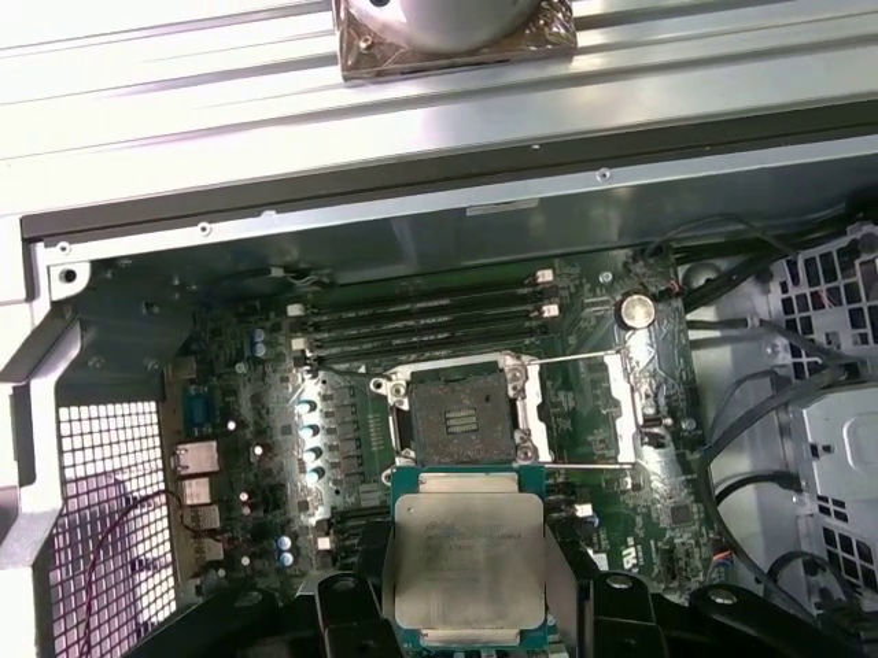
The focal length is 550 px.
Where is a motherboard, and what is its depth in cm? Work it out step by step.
Pixel: (321, 387)
Edge pixels: (173, 461), (699, 420)
Span in the image = √((699 - 173)² + (461 - 420)²) = 528 px
True span ≈ 30.4 cm
Depth = focal length · true span / span in the image = 550 · 30.4 / 528 = 31.7 cm
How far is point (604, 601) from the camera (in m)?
0.105
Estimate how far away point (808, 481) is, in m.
0.246
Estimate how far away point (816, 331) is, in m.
0.304
